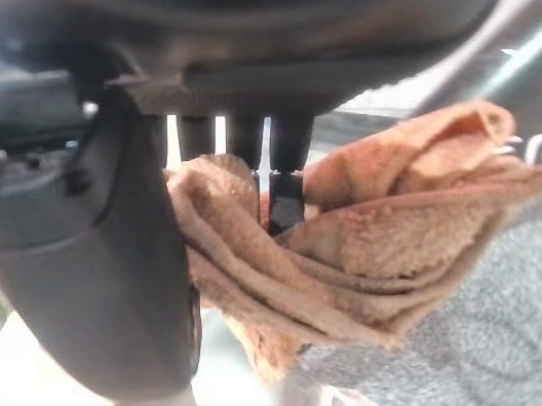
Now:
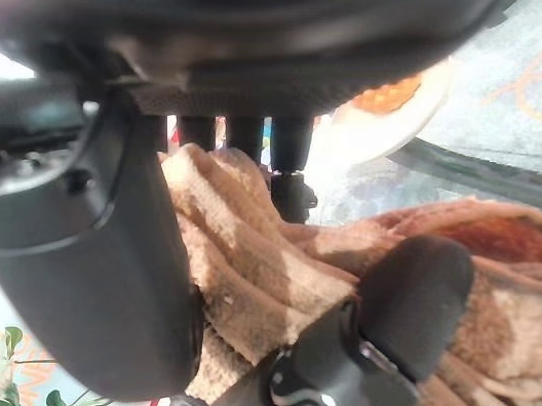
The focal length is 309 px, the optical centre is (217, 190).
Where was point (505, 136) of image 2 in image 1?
hidden
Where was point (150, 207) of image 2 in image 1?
on the gripper
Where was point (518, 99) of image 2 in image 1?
hidden
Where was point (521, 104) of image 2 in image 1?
hidden
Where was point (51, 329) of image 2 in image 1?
on the gripper
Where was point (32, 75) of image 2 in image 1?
moved
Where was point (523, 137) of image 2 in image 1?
hidden
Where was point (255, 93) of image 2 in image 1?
on the gripper
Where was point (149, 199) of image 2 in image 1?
on the gripper
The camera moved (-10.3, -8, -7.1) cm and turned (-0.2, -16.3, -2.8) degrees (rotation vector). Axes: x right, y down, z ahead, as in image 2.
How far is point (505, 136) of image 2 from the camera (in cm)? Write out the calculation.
Same point in image 1: hidden, so can't triangulate
Depth ≈ 52.6 cm
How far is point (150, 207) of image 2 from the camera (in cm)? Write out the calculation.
Same point in image 1: it moves with the camera, so can't triangulate
Depth ≈ 6.2 cm
